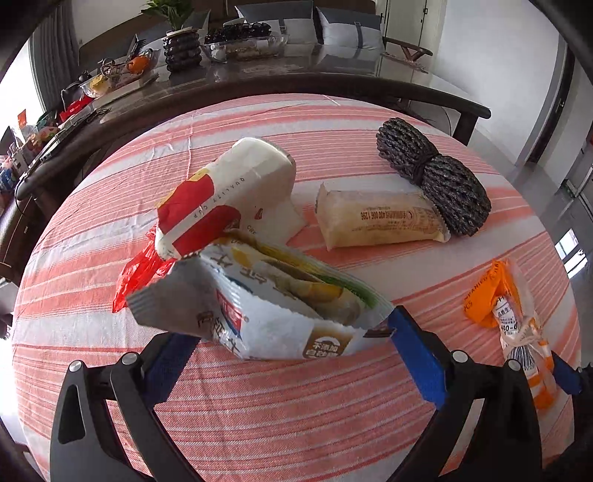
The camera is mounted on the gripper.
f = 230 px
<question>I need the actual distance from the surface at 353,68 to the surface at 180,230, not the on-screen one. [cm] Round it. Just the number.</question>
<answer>50</answer>
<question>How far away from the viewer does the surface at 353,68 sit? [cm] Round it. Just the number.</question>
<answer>36</answer>
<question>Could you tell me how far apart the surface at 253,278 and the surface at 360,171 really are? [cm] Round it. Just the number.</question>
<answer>16</answer>
